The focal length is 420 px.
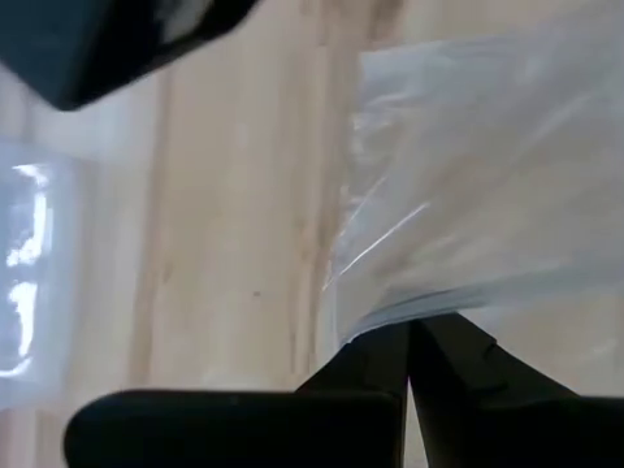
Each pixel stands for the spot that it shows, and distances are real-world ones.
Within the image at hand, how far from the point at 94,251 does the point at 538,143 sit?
0.249m

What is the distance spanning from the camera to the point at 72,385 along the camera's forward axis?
26.4 cm

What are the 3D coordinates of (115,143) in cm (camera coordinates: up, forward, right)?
(5.4, 26.4, -11.7)

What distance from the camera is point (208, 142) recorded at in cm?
23.2

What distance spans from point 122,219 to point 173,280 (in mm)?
53

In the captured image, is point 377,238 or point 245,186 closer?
point 377,238

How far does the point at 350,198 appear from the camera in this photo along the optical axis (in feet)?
0.625

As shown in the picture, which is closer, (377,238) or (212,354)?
(377,238)

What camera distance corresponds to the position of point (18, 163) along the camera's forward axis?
0.303m

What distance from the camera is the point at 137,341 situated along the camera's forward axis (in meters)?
0.244

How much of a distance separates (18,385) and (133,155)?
16.6cm

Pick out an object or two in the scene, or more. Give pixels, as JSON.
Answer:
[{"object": "film", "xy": [546, 195]}]

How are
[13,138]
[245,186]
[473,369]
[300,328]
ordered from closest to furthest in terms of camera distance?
[473,369]
[300,328]
[245,186]
[13,138]

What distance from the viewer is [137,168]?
0.254 meters

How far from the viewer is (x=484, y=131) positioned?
0.173 metres

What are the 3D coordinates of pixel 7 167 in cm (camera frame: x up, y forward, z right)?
(4.6, 30.8, -20.7)

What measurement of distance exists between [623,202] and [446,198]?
7.0 centimetres

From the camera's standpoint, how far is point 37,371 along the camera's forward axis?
278 mm
